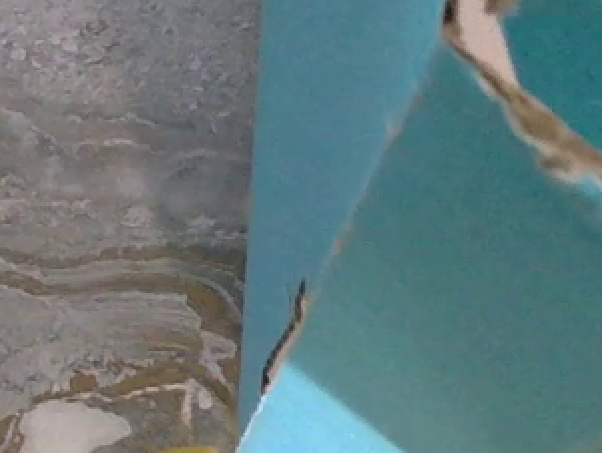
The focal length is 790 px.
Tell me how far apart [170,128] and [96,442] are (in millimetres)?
80

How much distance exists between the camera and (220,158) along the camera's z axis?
203 mm

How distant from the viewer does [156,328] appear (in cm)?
18.1

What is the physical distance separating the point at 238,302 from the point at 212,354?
0.014 m

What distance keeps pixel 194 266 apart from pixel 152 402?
33 millimetres

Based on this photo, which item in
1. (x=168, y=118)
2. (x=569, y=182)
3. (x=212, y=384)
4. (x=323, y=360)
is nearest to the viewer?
(x=569, y=182)

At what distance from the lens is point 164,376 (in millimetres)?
176

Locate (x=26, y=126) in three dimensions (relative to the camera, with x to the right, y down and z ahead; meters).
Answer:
(-0.068, -0.025, 0.201)

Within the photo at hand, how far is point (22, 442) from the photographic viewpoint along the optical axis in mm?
167

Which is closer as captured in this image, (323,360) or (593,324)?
(593,324)

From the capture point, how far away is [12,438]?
0.167 meters

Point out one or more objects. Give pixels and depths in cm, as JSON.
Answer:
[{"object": "paper box", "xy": [563, 214], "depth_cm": 5.1}]

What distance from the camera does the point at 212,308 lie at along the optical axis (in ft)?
0.605

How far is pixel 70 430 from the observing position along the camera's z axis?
0.169 m

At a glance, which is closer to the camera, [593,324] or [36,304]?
[593,324]

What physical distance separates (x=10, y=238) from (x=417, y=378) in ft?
0.441

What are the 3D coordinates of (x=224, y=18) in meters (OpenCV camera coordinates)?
(-0.022, -0.059, 0.225)

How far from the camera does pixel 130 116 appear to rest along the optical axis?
206mm
